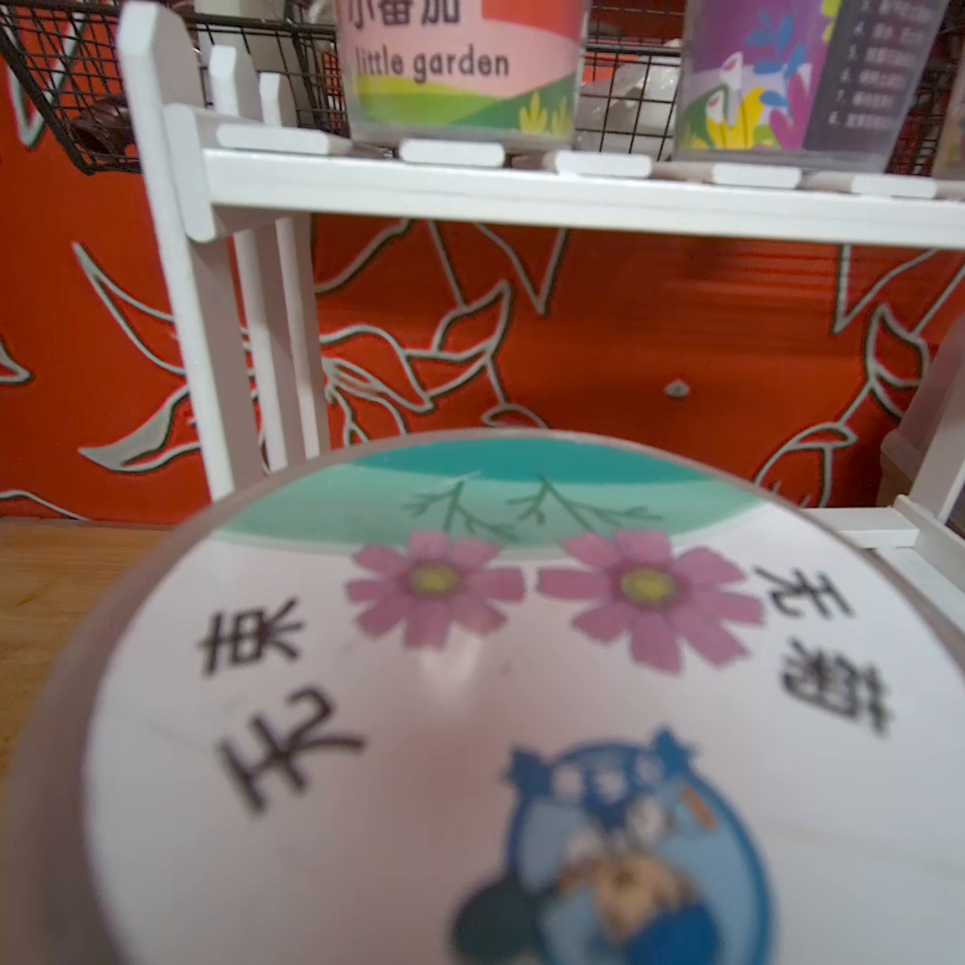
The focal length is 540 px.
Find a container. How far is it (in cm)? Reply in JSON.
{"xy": [798, 85], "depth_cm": 12.5}
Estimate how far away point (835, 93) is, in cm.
12.5
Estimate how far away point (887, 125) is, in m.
0.13
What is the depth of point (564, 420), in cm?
46.3
